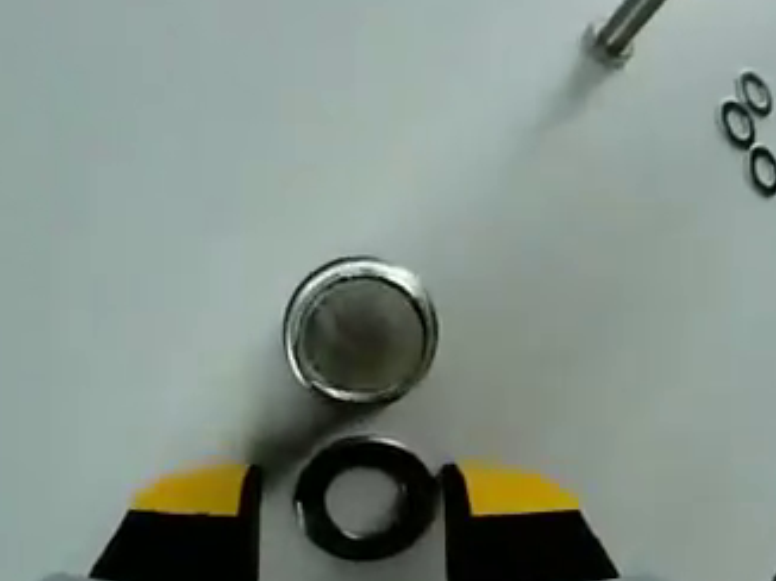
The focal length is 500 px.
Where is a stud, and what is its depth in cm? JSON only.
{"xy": [363, 329], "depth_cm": 13.1}
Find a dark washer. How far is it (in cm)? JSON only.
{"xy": [363, 501], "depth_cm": 12.5}
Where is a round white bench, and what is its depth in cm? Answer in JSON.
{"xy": [146, 46], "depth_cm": 14.9}
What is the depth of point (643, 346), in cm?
13.0
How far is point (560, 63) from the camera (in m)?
0.146
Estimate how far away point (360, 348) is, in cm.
13.0
